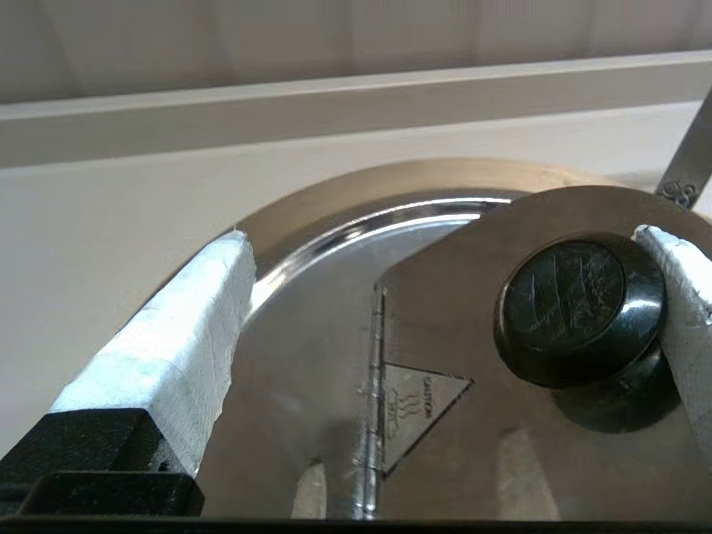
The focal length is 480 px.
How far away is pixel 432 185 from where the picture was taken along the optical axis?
234mm

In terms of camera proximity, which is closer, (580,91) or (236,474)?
(236,474)

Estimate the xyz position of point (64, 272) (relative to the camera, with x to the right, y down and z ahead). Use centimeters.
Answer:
(-12.5, 0.3, 21.8)

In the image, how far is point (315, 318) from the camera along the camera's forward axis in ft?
0.621

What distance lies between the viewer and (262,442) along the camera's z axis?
15.8cm

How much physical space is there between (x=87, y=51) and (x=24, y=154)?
73 millimetres

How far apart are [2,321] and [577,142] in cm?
29.0

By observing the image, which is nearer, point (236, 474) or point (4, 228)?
point (236, 474)

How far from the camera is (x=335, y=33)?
0.296m

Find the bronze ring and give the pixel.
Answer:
(340, 194)

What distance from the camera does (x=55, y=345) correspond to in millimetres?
191

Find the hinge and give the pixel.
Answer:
(373, 386)

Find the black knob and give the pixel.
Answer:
(581, 308)

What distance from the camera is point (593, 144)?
266 mm

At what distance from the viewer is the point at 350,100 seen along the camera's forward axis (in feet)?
0.899

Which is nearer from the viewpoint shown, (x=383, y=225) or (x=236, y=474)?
(x=236, y=474)

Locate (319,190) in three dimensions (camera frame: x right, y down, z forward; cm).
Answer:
(-1.7, -3.7, 23.9)

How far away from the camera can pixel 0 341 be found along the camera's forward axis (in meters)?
0.194

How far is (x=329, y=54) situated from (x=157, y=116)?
0.108 m

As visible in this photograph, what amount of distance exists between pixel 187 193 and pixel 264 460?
15.1cm
